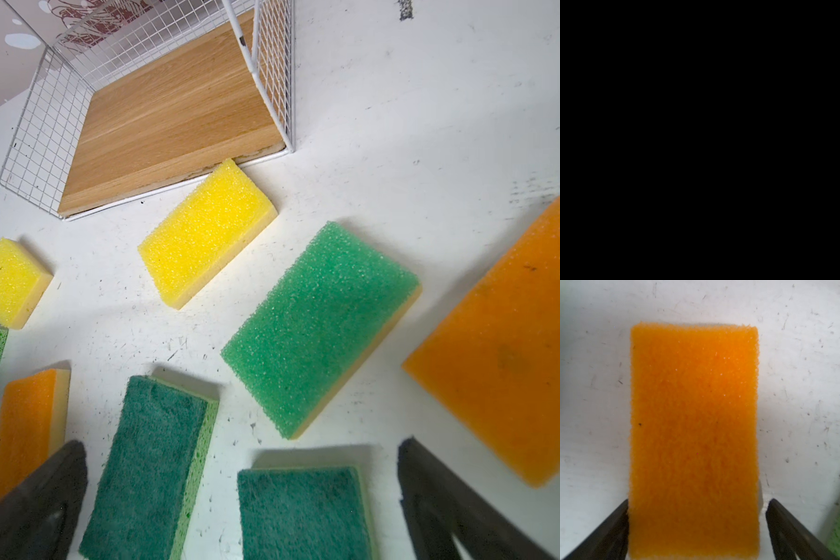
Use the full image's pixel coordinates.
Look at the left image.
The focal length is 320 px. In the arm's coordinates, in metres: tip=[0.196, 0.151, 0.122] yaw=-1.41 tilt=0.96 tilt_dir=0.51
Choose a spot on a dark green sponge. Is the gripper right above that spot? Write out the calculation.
Dark green sponge: pixel (305, 514)
Spot straight below the gripper: (324, 438)
Offset right in the image ≈ -0.009 m
Offset up in the image ≈ -0.033 m
Image right, in the arm's axes = (cos(yaw), sin(yaw)) = (cos(-1.41), sin(-1.41)) = (0.160, -0.987)
Image up, in the arm's axes = (-sin(yaw), cos(yaw)) = (0.987, 0.160)
Move = offset right * image right + offset up * image up = -0.009 * (0.160, -0.987) + (-0.033) * (0.987, 0.160) = (-0.034, 0.004) m
Goal = tip + move = (0.196, 0.151) + (-0.034, 0.004) = (0.162, 0.155) m
Length of the move = sqrt((-0.034)^2 + 0.004^2) = 0.034 m
Lined up (within 0.02 m)? 0.034 >= 0.02, so no
